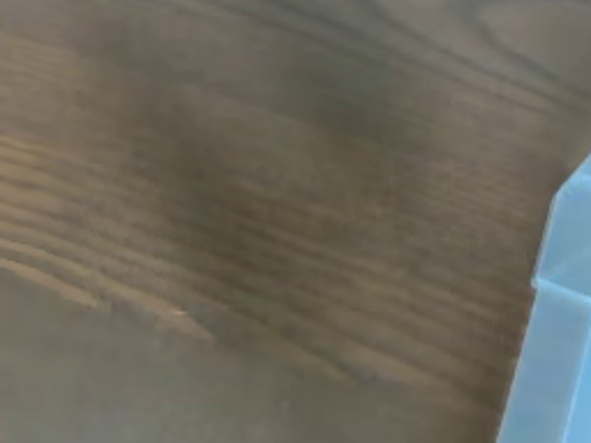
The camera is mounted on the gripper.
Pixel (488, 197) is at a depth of 18 inches.
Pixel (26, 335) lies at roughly 15 inches from the camera.
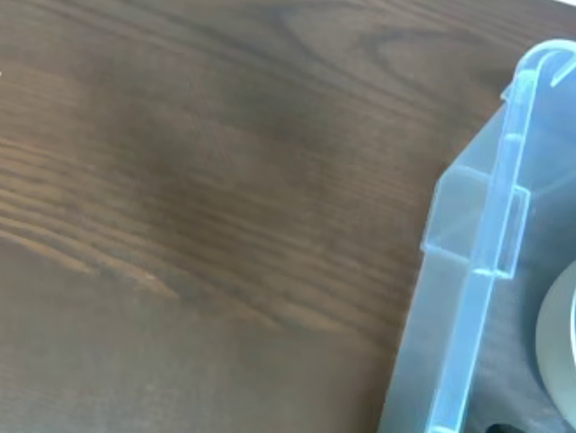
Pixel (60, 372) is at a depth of 14 inches.
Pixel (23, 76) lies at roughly 16 inches from the camera.
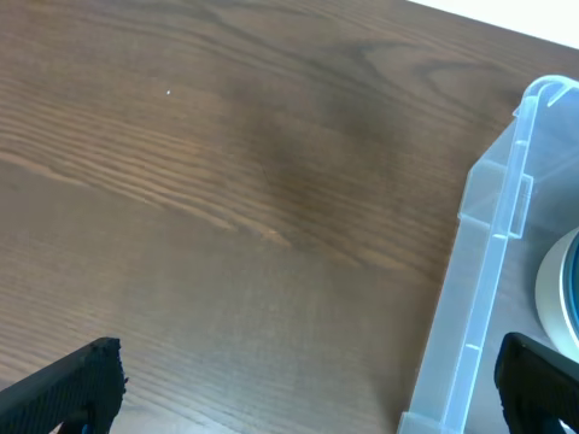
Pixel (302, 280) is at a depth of 15 inches.
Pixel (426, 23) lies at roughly 19 inches from the camera.
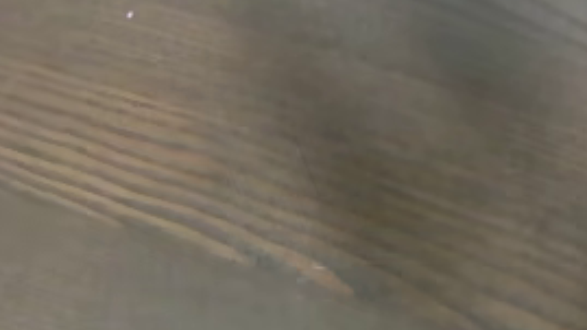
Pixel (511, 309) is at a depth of 15 inches.
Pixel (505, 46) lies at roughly 18 inches from the camera.
